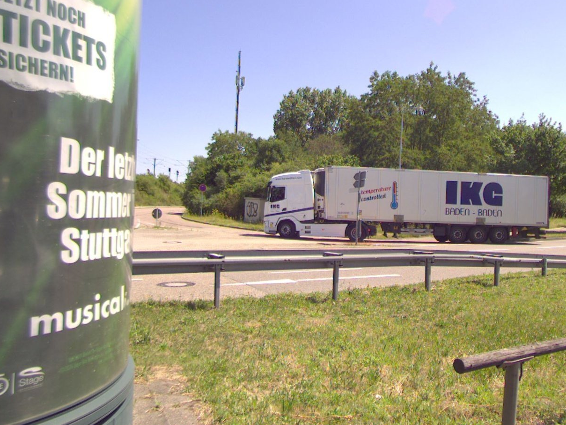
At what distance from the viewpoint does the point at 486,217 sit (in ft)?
85.7

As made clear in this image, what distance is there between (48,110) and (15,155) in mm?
188

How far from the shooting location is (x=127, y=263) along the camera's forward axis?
21.2 ft

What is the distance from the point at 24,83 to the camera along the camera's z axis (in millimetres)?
1660

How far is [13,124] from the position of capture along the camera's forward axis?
1616 mm

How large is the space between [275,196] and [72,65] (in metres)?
24.7

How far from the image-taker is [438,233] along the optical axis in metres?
28.1

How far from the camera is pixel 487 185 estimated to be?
26085 mm

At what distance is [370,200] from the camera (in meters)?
25.5

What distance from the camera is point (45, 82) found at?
1713 millimetres

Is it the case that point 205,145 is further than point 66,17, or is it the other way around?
point 205,145

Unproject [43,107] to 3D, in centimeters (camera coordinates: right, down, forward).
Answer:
(-85, -36, 173)

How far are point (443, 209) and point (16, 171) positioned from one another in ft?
86.2

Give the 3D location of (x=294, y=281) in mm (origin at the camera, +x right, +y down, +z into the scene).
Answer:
(257, 1446, 9994)

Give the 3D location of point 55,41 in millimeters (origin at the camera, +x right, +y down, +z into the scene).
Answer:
(-824, -597, 1753)

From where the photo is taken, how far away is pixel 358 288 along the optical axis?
27.0 feet

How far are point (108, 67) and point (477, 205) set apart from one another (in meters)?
26.9

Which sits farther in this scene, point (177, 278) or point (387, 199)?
point (387, 199)

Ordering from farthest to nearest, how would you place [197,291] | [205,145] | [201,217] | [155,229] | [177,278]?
[205,145] → [201,217] → [155,229] → [177,278] → [197,291]

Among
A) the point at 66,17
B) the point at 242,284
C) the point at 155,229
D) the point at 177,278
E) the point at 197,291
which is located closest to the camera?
the point at 66,17

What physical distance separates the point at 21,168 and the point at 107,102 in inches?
19.7

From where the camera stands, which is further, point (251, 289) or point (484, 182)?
point (484, 182)

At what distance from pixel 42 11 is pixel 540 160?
3462 cm
